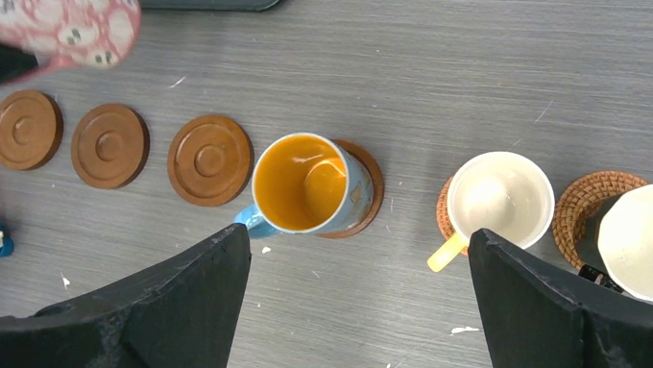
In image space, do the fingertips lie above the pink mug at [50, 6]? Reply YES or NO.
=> NO
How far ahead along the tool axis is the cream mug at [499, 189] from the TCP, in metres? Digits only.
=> 0.135
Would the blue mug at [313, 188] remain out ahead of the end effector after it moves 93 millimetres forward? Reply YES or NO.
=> YES
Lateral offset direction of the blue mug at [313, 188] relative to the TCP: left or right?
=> left
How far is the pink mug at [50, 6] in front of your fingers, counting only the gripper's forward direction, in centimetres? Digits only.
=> 21.7
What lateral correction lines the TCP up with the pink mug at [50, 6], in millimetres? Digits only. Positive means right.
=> -232
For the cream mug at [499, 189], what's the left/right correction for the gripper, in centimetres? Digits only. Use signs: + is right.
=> +11.4
